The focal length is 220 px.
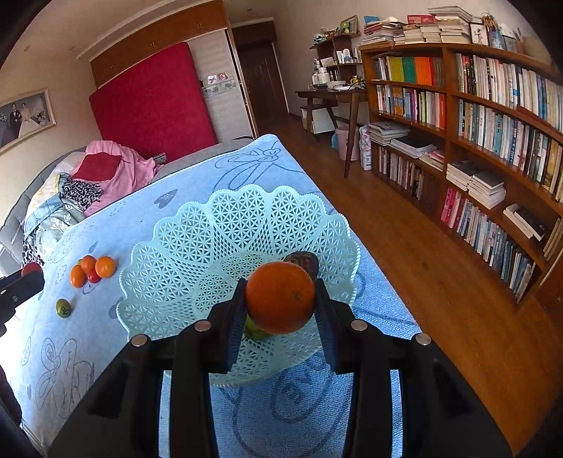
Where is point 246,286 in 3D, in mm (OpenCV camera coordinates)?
(-17, 29, 110)

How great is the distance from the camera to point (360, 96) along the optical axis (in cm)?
138.8

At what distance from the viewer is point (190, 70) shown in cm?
217.0

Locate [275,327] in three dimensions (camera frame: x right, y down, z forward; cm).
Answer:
(-0.2, 4.7, 9.9)

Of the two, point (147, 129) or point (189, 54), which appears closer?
point (189, 54)

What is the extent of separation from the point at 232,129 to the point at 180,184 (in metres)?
3.038

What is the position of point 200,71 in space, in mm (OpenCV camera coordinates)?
(-1178, -2394, 2440)

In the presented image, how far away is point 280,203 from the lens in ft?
0.800

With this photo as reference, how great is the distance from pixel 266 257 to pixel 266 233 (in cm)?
2.9

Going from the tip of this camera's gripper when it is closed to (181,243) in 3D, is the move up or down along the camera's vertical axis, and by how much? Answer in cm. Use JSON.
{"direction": "up", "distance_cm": 2.2}

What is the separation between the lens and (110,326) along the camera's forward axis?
0.665ft

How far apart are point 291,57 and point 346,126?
2.471 m

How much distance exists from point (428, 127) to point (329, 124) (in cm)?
182.8

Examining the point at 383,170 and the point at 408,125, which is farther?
the point at 383,170

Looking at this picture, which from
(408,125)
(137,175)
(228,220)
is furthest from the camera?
(137,175)

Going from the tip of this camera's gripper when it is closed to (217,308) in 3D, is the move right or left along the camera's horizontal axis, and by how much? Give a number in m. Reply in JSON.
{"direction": "left", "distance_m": 0.028}

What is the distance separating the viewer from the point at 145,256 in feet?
0.647

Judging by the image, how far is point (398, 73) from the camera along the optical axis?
1.007 metres

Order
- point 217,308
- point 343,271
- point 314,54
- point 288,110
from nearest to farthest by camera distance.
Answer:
point 217,308 → point 343,271 → point 314,54 → point 288,110

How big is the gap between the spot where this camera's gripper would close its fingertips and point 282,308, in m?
0.032

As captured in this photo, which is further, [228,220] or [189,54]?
[189,54]

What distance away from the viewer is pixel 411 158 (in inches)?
47.35

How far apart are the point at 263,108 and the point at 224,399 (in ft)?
18.402

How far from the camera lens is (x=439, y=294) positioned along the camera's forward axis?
780 mm

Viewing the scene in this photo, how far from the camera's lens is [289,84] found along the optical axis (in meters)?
3.946

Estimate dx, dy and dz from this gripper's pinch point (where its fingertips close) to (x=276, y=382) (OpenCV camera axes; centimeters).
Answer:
(-0.3, 7.8, 0.6)

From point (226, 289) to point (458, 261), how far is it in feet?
4.047
